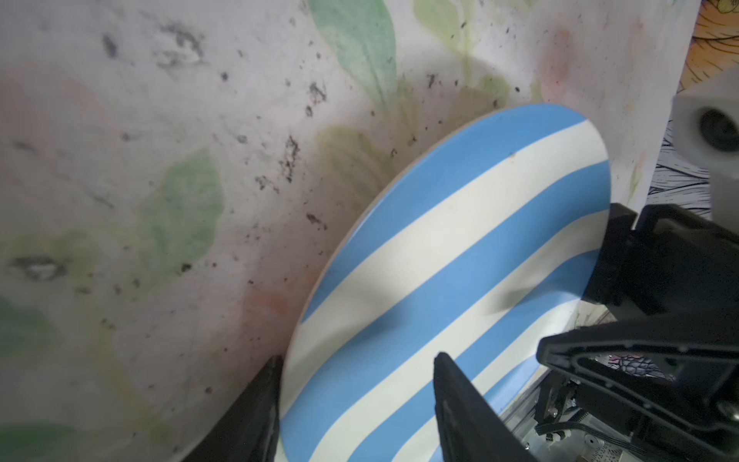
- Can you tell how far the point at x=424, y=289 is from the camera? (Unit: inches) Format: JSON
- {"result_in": 4.6}
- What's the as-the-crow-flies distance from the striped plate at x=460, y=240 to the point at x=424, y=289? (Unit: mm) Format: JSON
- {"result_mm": 27}
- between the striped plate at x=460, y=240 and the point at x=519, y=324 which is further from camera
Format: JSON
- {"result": "point at x=519, y=324"}
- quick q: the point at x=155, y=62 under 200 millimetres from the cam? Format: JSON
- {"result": true}
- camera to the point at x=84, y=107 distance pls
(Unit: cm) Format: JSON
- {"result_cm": 5.6}
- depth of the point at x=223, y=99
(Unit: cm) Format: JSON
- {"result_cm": 7.1}
